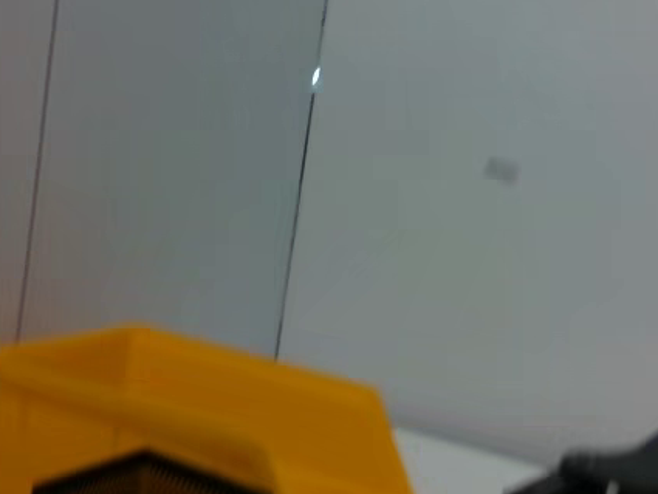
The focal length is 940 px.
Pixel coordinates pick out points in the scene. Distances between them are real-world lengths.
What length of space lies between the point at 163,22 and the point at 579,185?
420mm

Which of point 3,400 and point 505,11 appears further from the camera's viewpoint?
point 505,11

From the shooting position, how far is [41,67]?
22.62 inches

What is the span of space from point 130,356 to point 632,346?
0.476 metres

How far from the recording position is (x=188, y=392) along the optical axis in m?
0.620

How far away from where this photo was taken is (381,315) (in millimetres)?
951

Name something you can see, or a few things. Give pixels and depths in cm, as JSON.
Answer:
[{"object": "trash can", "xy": [189, 431], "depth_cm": 46.5}]

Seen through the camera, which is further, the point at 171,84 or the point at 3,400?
the point at 171,84

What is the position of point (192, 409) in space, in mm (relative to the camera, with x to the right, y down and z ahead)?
(-89, 106, 618)

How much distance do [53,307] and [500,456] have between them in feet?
1.573

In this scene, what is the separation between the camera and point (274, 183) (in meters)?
0.915

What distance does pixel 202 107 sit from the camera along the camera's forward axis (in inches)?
29.94

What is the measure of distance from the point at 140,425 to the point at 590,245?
1.754 ft

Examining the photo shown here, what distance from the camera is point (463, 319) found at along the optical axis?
0.925 metres

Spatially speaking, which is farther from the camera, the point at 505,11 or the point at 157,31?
the point at 505,11

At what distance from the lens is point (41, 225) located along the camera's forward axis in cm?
60.2

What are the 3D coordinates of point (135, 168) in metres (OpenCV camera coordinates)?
(-0.143, -0.058, 0.689)

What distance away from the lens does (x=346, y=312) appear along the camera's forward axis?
963mm
